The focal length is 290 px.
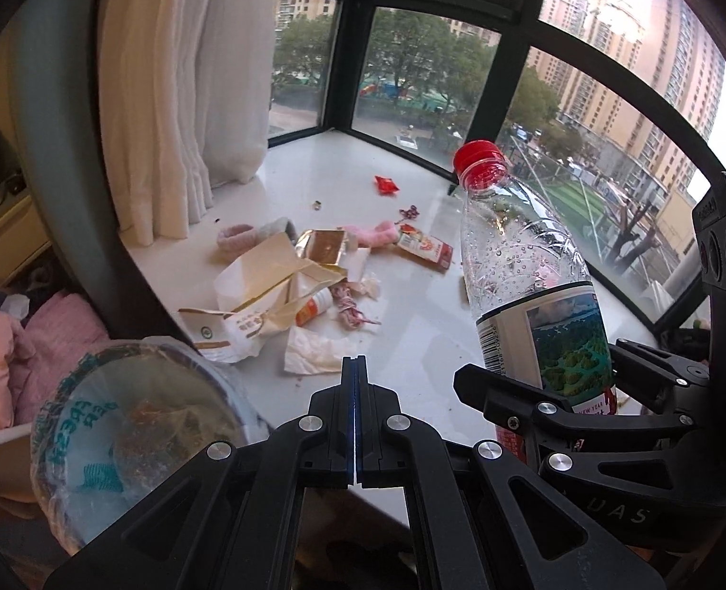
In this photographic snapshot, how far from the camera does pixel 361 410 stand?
0.085m

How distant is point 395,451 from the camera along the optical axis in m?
0.072

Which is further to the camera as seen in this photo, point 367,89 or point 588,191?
point 367,89

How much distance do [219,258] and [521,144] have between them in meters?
0.775

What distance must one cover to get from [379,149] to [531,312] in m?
0.896

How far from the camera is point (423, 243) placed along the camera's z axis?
0.549 meters

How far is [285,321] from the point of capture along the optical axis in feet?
1.059

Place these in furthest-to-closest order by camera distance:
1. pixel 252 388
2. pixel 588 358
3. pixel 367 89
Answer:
pixel 367 89 → pixel 252 388 → pixel 588 358

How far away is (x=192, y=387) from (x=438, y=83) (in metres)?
0.893

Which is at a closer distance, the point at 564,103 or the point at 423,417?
the point at 423,417

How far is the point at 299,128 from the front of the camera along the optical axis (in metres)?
0.826

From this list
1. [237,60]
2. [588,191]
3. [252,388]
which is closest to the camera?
[252,388]

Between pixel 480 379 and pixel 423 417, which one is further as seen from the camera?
pixel 423 417

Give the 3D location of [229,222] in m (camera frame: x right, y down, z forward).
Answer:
(-0.255, -0.138, 0.507)

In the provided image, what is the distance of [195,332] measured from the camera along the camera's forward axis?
0.307 m

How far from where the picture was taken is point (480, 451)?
0.212ft

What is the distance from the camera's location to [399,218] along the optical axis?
616mm

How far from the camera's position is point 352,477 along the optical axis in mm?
66

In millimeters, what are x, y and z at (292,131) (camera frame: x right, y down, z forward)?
(-221, -524, 812)

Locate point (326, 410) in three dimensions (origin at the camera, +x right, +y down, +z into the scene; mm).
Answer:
(-11, 37, 87)

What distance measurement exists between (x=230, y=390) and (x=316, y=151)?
2.464ft

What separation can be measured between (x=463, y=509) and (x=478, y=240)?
11.1cm

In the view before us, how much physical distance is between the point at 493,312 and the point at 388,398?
5.8 cm
